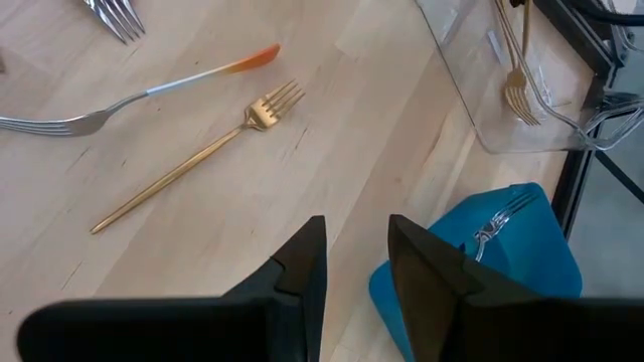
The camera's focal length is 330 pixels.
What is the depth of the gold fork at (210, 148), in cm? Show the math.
Actual size: about 18.8 cm
Opposite edges: (94, 226), (300, 89)
Size in the image = sqrt((300 - 94)^2 + (226 - 89)^2) = 247 px
Depth = focal length * actual size / size in the image = 330 * 18.8 / 247 = 25.1 cm
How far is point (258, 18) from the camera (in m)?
0.278
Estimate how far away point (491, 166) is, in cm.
37.1
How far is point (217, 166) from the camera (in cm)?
25.6
